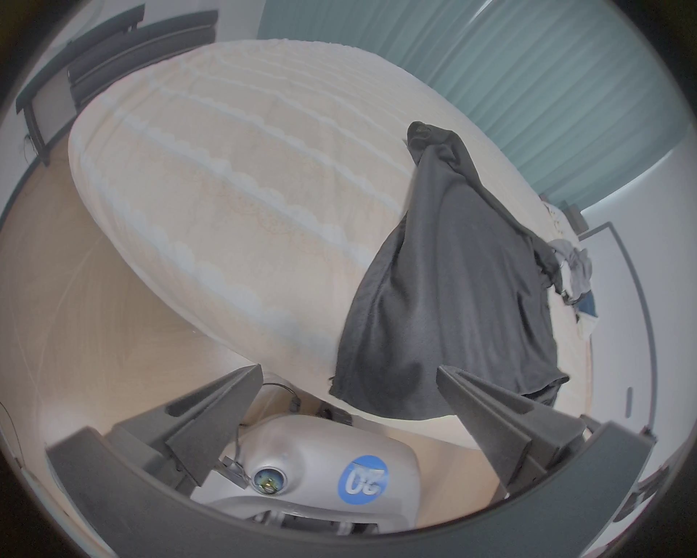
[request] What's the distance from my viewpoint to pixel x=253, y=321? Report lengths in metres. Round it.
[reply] It's roughly 0.11 m from the lens.
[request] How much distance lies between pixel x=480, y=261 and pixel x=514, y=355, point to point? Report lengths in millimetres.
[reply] It comes to 137 mm.
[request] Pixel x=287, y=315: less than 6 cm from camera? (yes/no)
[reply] no
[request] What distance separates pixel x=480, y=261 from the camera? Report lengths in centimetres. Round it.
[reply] About 21 cm from the camera.
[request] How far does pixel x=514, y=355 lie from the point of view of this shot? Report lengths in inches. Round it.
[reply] Estimated at 7 in.
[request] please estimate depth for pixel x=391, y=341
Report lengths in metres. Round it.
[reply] 0.13 m from the camera.
